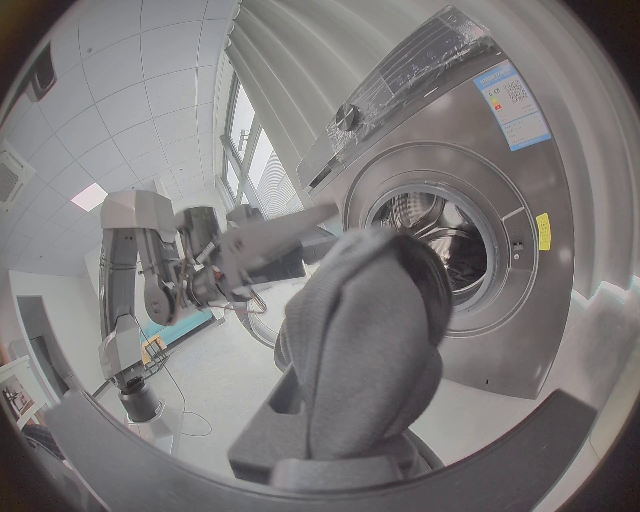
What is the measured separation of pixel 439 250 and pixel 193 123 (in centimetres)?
317.6

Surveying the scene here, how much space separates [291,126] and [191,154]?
8.647 ft

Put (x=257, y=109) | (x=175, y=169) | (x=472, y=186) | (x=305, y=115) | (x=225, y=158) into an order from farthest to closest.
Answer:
1. (x=225, y=158)
2. (x=175, y=169)
3. (x=257, y=109)
4. (x=305, y=115)
5. (x=472, y=186)

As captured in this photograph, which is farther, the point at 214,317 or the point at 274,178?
the point at 214,317

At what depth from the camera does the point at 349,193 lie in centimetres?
41.9

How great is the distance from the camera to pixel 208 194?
3551mm

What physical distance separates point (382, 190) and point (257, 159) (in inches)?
91.33

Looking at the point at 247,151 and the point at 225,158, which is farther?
the point at 225,158

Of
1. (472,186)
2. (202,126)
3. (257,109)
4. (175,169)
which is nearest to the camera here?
(472,186)

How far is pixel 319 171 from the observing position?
44.6 cm

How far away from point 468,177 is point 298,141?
3.440 ft

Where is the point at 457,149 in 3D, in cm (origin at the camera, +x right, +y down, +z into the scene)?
(20.4, -15.9, 19.1)

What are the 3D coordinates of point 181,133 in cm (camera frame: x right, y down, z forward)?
(-204.2, -179.0, 176.6)

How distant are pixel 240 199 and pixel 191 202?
1.344m

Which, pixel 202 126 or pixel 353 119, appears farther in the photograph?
pixel 202 126

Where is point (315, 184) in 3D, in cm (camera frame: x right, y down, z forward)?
(-1.5, -21.3, 49.4)

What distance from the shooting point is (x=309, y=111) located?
2.611 feet

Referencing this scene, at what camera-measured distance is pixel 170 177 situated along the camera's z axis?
242.2cm

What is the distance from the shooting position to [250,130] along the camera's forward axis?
1.767 metres

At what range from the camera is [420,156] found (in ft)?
0.804

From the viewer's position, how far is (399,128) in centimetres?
23.9

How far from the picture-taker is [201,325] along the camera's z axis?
2.667m

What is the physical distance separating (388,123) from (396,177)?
0.101 meters
